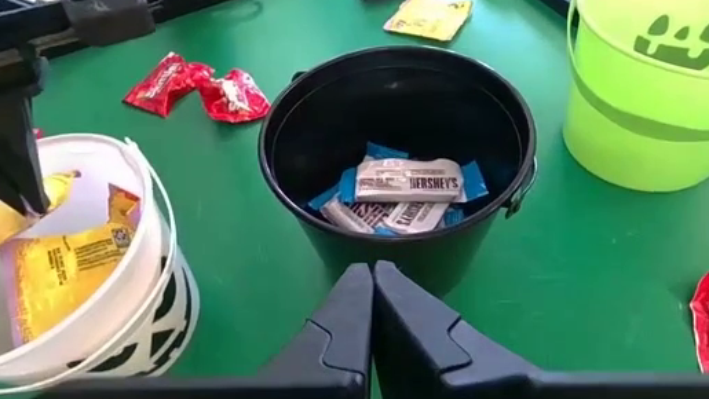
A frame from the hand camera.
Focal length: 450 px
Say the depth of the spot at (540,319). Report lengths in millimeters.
290 mm.
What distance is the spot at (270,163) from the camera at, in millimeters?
248 mm.
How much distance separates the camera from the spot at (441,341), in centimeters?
6.6 cm.
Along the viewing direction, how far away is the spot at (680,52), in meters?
0.363 m.
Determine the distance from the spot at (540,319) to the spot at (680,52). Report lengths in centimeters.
24.7 cm.
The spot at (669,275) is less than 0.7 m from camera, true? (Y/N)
Y.
